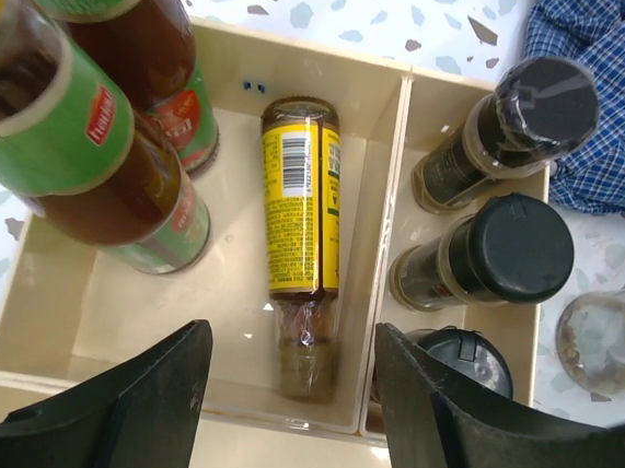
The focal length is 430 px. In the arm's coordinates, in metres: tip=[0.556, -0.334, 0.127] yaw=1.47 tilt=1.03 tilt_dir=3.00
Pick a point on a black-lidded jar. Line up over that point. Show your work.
Black-lidded jar: pixel (509, 252)
Spot straight below the gripper: (289, 334)
Offset right in the picture ≈ 0.078 m
Offset up in the picture ≈ 0.027 m
Picture right, in the arm's axes = (cos(yaw), sin(yaw)) = (cos(1.47), sin(1.47)) = (0.101, 0.995)
Picture up, in the arm's axes = (-sin(yaw), cos(yaw)) = (-0.995, 0.101)
Move = offset right × picture right + offset up × picture up = 0.078 × (0.101, 0.995) + 0.027 × (-0.995, 0.101) = (-0.019, 0.080) m
Goal = tip + move = (0.556, -0.334) + (-0.019, 0.080) = (0.537, -0.254) m
Length of the move = √((-0.019)² + 0.080²) = 0.082 m
Already lined up (within 0.02 m)? 0.082 ≥ 0.02, so no
